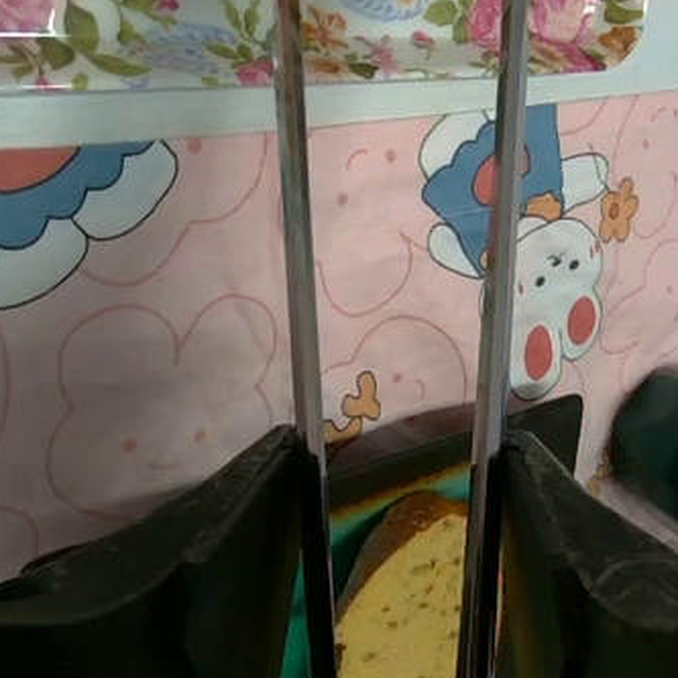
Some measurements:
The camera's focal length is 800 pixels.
- Would the gripper fingertips overshoot the pink placemat @ (41, 334) given a forward move of 20 millimeters? (Y/N)
- N.
- which way does the bread @ (398, 605) need to move to get to the pink placemat @ (41, 334)? left or right?
- Left.
- The pink placemat @ (41, 334) doesn't move. Which direction in the frame, up or down, does the bread @ (398, 605) have to travel to reach it?
- Up.
